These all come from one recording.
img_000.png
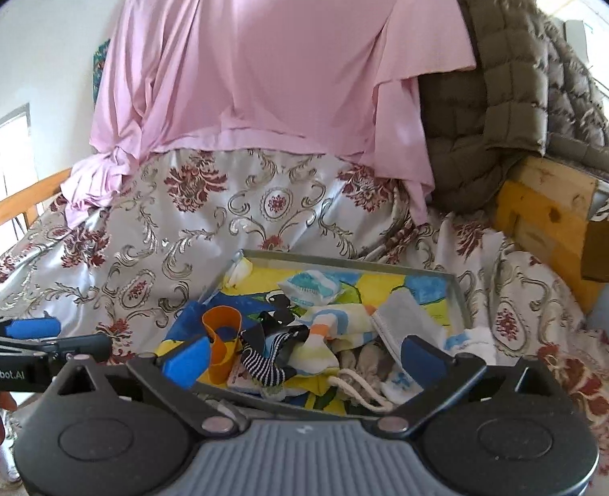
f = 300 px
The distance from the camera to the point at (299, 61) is 772 millimetres.
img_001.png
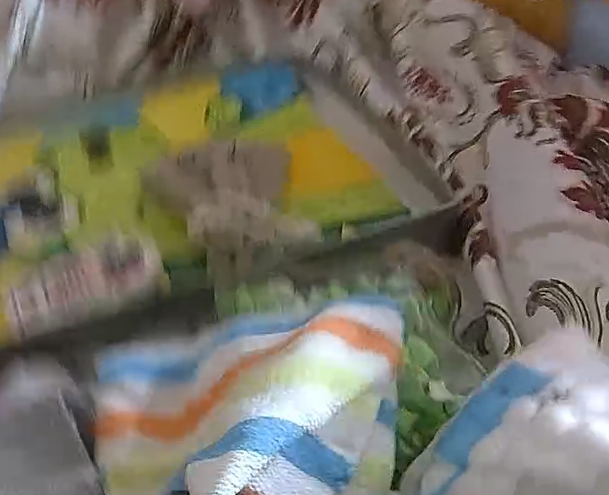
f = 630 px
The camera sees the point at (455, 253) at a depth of 353 millimetres.
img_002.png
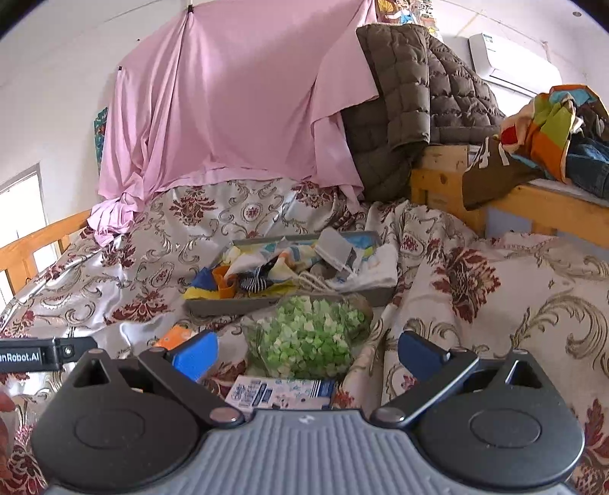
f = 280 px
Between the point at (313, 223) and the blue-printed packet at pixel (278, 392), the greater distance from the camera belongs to the point at (313, 223).
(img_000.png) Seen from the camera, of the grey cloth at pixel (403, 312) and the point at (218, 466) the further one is the grey cloth at pixel (403, 312).
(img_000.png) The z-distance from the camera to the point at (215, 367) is 285 millimetres.
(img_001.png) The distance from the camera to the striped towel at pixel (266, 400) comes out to 150 millimetres.
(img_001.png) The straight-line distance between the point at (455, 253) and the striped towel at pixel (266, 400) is 227 millimetres.
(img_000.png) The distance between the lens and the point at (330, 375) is 277 millimetres.
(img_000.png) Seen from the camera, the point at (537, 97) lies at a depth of 351 millimetres.
